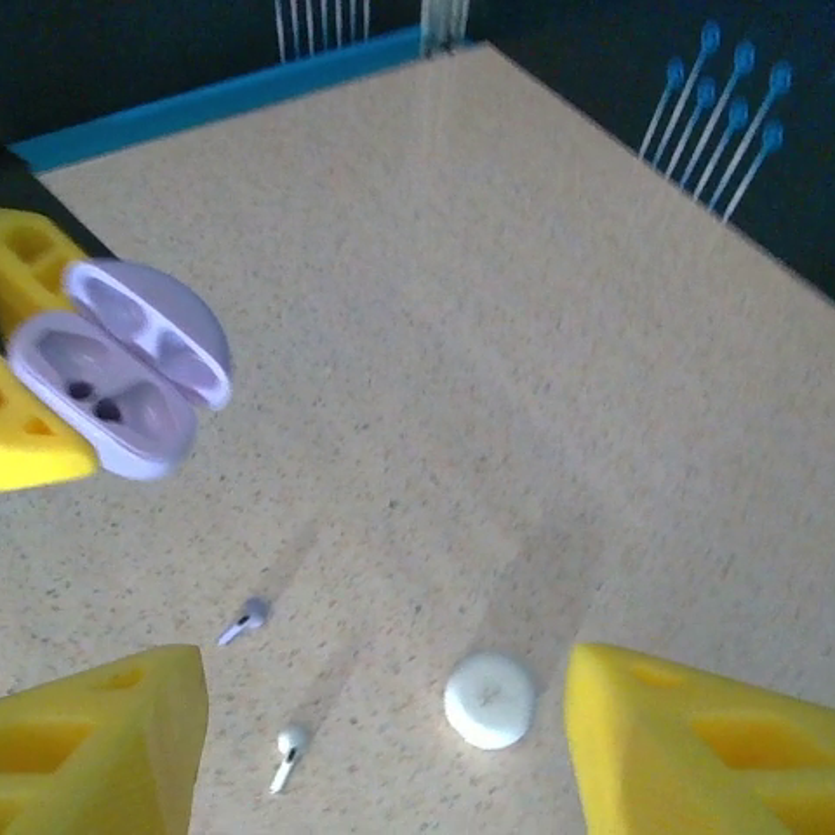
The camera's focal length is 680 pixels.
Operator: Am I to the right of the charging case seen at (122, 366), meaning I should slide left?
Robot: yes
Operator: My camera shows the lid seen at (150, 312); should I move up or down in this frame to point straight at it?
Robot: up
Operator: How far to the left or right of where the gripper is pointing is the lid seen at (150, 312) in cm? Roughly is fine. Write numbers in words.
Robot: left by five centimetres
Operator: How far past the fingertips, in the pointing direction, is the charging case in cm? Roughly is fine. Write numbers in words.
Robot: nine centimetres
